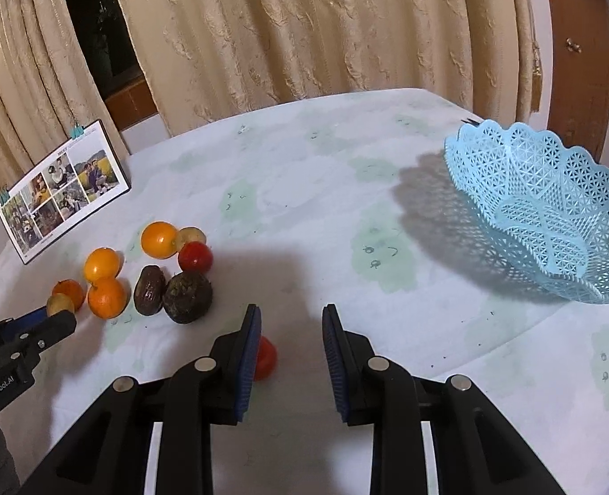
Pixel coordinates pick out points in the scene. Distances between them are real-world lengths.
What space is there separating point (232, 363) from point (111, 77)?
107.1cm

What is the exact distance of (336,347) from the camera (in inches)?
3.45

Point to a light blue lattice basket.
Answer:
[560, 220]

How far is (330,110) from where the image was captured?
1.426 ft

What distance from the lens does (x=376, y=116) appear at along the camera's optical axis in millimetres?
389

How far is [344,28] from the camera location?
492 millimetres

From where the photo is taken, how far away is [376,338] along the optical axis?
0.154 metres

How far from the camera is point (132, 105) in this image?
0.613 m

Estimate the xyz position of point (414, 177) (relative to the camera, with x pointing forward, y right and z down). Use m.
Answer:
(0.259, 0.113, -0.071)

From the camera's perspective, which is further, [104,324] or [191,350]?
[104,324]

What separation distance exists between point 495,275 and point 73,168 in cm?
58.5

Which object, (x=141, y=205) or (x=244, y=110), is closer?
(x=141, y=205)

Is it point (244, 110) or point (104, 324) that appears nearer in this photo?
point (104, 324)

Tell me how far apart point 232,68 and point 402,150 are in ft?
1.492

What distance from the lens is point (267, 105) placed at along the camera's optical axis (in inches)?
27.63

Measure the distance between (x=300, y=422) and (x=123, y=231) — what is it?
0.317m

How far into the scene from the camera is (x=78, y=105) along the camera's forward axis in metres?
0.464

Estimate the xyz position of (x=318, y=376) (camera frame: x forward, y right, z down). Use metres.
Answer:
(0.144, 0.008, 0.073)

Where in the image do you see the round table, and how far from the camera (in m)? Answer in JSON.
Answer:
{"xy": [292, 167], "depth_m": 0.318}
